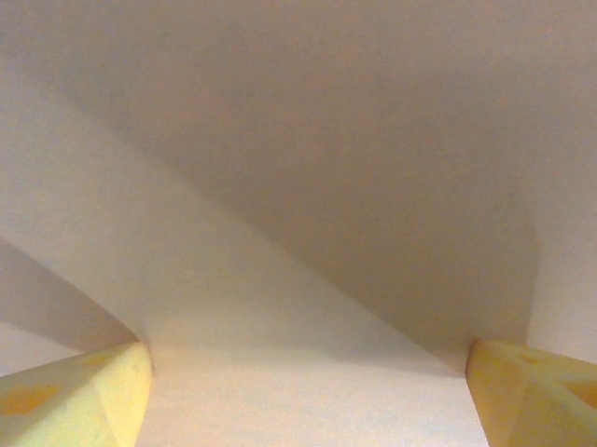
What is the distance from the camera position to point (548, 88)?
70 millimetres

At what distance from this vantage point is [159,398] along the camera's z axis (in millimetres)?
99

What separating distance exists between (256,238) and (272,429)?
2.29 inches

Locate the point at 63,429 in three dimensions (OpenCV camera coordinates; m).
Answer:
(-0.041, 0.035, 0.061)

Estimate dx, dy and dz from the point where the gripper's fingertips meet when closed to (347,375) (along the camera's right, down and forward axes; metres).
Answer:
(0.010, 0.004, 0.002)

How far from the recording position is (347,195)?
78 mm

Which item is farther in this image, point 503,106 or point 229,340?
point 229,340

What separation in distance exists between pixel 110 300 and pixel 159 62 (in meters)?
0.06

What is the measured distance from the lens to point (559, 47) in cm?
6.7

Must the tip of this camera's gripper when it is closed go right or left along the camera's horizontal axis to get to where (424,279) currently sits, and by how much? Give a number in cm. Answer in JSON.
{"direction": "right", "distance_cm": 2.7}

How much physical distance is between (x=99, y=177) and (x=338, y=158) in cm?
5.1

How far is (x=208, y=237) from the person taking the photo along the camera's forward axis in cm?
8.2

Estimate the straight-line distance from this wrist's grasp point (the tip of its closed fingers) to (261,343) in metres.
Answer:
0.01

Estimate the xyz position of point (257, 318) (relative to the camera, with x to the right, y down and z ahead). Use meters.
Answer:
(-0.011, 0.023, 0.089)

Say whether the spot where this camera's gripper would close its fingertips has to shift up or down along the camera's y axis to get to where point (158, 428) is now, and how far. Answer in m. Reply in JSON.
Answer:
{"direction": "down", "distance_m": 0.023}

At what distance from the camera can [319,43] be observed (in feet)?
0.22

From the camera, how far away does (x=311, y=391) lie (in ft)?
0.32

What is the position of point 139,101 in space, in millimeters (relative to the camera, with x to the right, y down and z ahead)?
(-33, -24, 72)

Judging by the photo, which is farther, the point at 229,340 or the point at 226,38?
the point at 229,340

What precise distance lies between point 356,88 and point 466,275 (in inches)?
1.92

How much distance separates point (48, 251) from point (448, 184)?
0.09m

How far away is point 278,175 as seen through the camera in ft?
0.25

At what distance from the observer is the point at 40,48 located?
0.07 m

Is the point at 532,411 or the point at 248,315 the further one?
the point at 248,315
